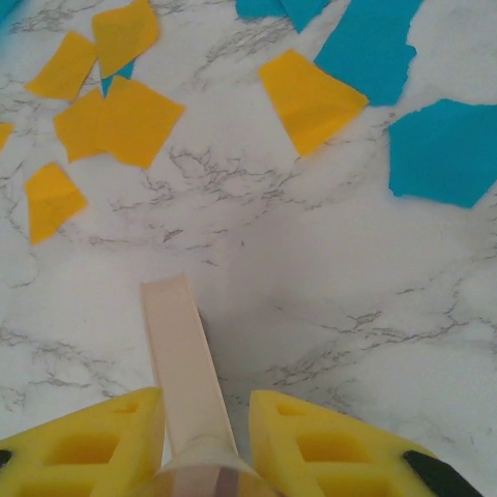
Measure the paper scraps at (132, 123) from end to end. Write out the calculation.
Real size ≈ 5.7 cm
Edges: (114, 156), (151, 90)
Apparent size = √((151 − 114)² + (156 − 90)²) = 76 px
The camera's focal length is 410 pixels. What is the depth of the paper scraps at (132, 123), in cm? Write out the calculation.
Depth = focal length × real size / apparent size = 410 × 5.7 / 76 = 30.8 cm
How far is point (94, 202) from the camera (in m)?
0.297
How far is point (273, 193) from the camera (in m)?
0.260
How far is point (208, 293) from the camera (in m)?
0.257
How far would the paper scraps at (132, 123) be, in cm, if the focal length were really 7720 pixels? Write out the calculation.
Depth = focal length × real size / apparent size = 7720 × 5.7 / 76 = 579.0 cm
